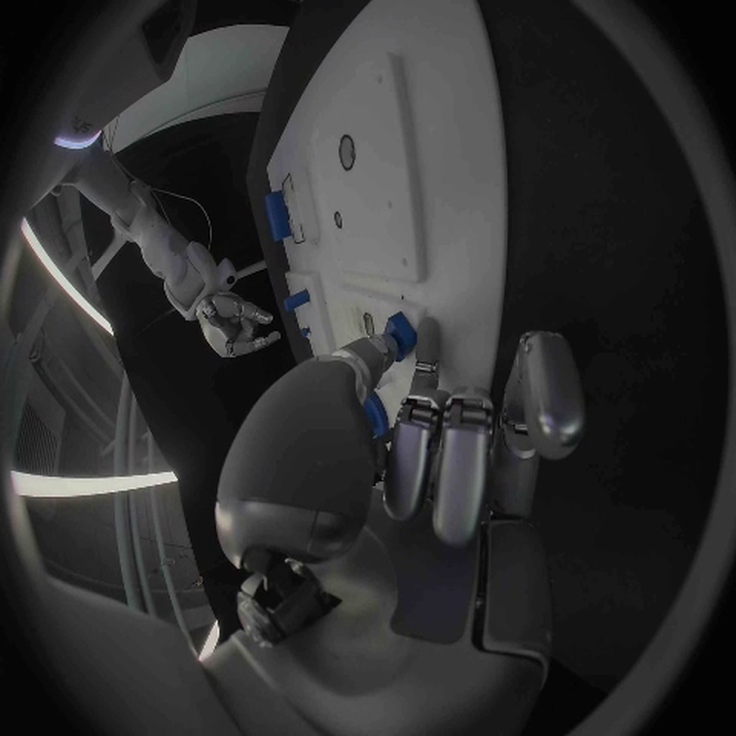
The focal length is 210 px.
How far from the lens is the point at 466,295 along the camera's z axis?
113 mm

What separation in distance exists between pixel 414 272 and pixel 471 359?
0.059m

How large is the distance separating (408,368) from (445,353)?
37 millimetres

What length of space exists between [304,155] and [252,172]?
0.387m

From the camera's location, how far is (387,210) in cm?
12.1

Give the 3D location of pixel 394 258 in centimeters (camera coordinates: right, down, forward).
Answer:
(1.6, -6.1, 13.4)

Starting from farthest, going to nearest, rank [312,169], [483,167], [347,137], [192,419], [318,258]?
[192,419]
[318,258]
[312,169]
[347,137]
[483,167]

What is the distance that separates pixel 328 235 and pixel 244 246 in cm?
123.4

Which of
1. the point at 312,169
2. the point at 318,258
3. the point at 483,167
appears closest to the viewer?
the point at 483,167

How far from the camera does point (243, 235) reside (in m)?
1.040

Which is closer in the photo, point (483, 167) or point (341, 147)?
point (483, 167)

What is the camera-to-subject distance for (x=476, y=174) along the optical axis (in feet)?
0.256

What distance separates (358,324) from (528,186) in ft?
0.571

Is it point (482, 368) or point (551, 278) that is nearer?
point (551, 278)

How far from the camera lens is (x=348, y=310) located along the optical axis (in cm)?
21.8

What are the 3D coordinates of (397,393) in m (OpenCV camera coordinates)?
(0.028, 0.019, 0.213)

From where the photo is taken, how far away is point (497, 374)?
0.400 feet

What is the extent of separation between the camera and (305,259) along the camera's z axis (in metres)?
0.285

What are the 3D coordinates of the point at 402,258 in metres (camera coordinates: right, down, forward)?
(0.021, -0.059, 0.128)

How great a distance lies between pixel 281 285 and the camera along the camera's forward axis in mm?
507

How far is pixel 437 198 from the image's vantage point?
100mm

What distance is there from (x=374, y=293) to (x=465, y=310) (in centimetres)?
8.5

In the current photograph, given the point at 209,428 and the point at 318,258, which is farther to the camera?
the point at 209,428
